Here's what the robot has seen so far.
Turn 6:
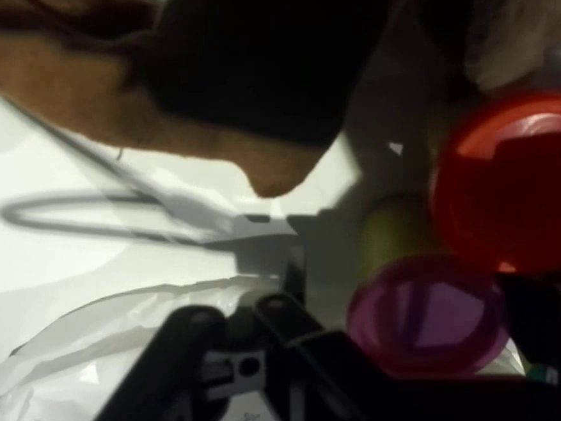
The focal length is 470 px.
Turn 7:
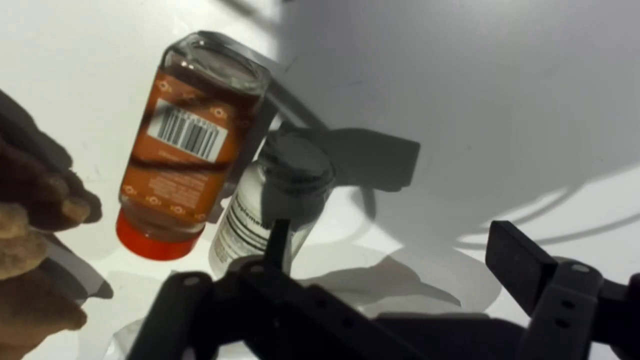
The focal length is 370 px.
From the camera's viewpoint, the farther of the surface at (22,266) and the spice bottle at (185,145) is the surface at (22,266).
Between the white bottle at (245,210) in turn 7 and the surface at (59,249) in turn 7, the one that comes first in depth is the white bottle at (245,210) in turn 7.
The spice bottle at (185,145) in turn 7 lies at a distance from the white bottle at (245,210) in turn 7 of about 41 millimetres.
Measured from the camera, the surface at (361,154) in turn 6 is 175 millimetres away.
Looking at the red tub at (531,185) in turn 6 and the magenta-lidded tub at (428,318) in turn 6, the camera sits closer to the red tub.
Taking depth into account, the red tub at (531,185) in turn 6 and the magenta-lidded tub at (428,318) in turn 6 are 46 millimetres apart.
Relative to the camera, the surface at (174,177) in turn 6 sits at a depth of 189 millimetres.
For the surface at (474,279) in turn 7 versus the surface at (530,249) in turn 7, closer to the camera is the surface at (530,249) in turn 7.
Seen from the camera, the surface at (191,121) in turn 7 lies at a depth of 150 millimetres.
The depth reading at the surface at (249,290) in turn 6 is 206 millimetres.
